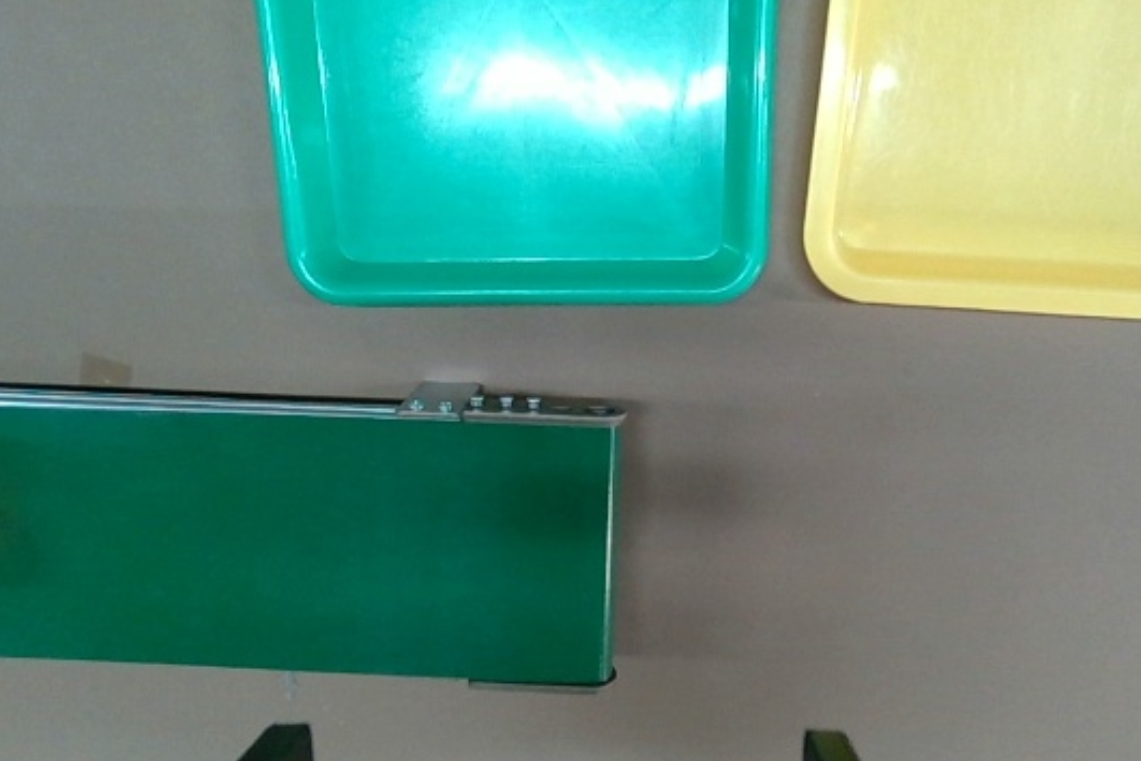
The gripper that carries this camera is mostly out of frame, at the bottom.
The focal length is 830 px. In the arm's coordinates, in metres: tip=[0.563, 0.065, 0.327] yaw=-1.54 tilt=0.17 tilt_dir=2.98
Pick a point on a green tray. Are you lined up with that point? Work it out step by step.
Green tray: at (512, 110)
Spot straight below the gripper: (609, 419)
Offset right in the image ≈ -0.050 m
Offset up in the image ≈ 0.152 m
Image right, in the arm's axes = (cos(yaw), sin(yaw)) = (cos(-1.54), sin(-1.54)) = (0.031, -1.000)
Image up, in the arm's axes = (-sin(yaw), cos(yaw)) = (1.000, 0.031)
Move = offset right × image right + offset up × image up = -0.050 × (0.031, -1.000) + 0.152 × (1.000, 0.031) = (0.150, 0.055) m
New position = tip + move = (0.563, 0.065) + (0.150, 0.055) = (0.713, 0.120) m
Distance to move = √(0.150² + 0.055²) = 0.160 m
Lined up (within 0.02 m)? 0.160 ≥ 0.02, so no
